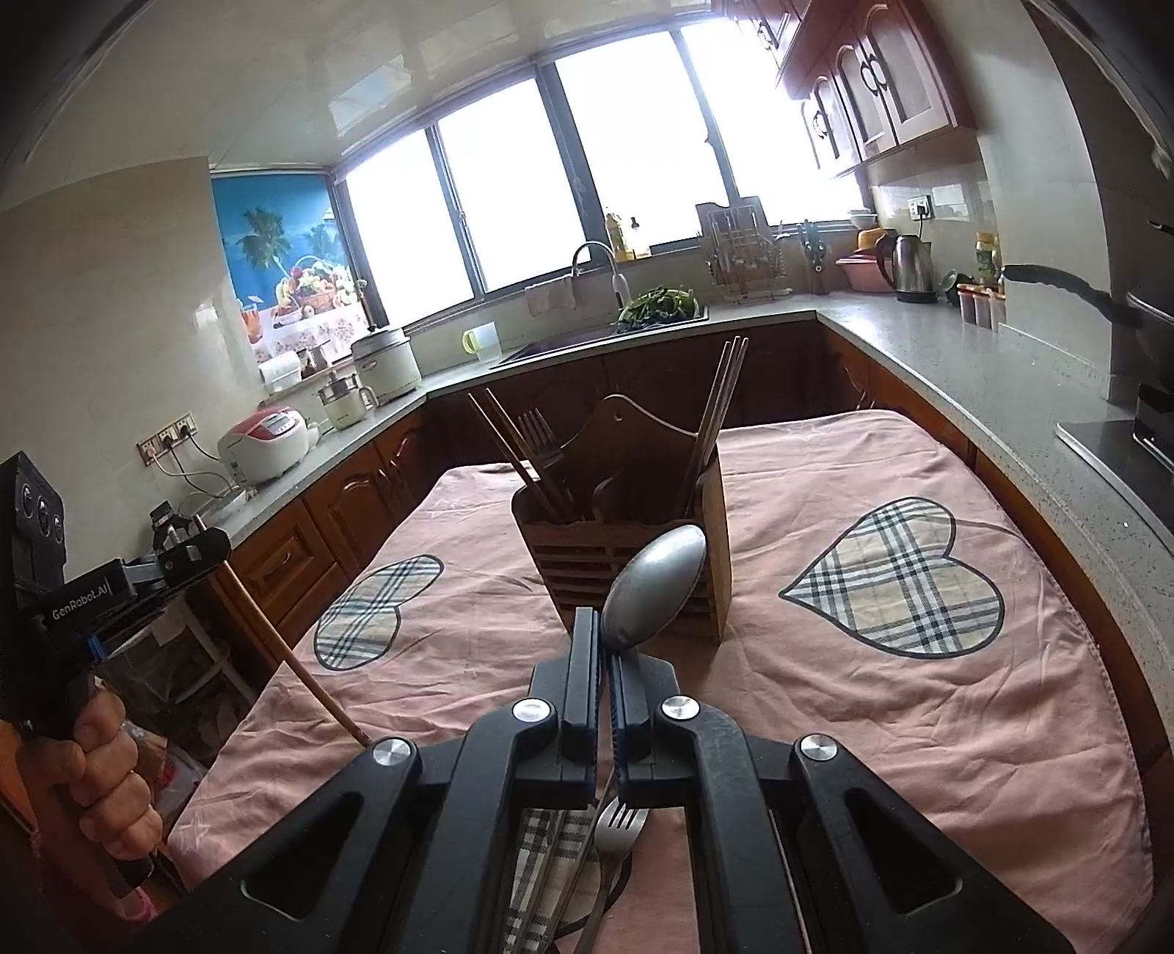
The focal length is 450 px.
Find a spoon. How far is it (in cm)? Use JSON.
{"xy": [652, 588], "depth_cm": 10.6}
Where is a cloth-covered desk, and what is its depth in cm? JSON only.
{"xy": [919, 734], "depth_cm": 20.1}
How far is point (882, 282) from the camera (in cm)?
125.1
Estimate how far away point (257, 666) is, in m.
0.906
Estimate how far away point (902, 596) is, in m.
0.300
